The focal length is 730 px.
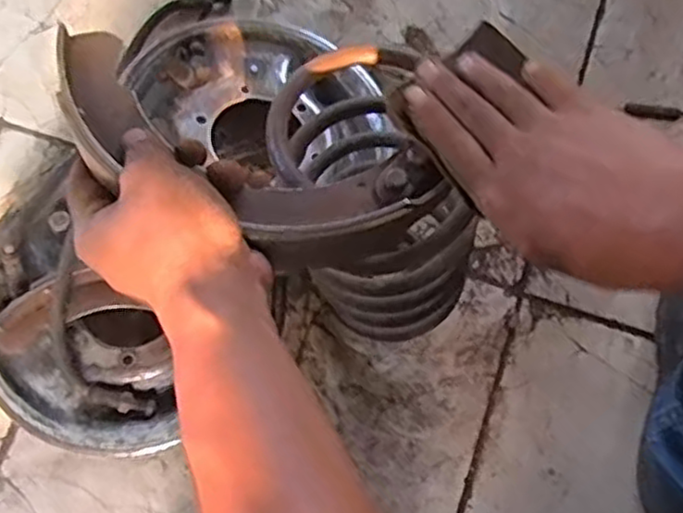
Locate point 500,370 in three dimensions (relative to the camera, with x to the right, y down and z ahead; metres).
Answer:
(0.148, 0.107, 0.677)

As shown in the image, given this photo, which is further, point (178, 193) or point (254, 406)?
point (178, 193)

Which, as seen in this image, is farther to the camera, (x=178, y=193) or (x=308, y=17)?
(x=308, y=17)

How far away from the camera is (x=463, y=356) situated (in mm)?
679

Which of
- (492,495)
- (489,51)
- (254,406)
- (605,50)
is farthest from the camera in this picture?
(605,50)

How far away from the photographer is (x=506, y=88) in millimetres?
384

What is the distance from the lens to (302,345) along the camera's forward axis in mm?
681

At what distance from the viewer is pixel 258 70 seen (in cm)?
72.2

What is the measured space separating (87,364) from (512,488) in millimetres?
391

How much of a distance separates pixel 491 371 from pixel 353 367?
0.129 meters

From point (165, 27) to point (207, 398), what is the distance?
1.775ft

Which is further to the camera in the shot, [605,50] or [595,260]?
[605,50]

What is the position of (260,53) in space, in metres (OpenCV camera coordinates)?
(-0.081, -0.203, 0.726)

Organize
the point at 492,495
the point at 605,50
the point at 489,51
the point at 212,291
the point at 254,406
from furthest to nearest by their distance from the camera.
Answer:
the point at 605,50
the point at 492,495
the point at 489,51
the point at 212,291
the point at 254,406

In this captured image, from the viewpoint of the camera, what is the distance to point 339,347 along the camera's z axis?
2.246ft

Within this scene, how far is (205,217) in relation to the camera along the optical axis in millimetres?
321

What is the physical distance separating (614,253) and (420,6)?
547 millimetres

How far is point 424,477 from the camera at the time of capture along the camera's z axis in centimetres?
65.1

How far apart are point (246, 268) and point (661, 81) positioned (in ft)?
1.980

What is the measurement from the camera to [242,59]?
0.720 metres

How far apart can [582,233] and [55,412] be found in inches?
19.22

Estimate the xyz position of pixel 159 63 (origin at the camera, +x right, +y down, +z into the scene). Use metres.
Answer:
(-0.159, -0.169, 0.636)

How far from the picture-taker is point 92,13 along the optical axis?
78.3cm
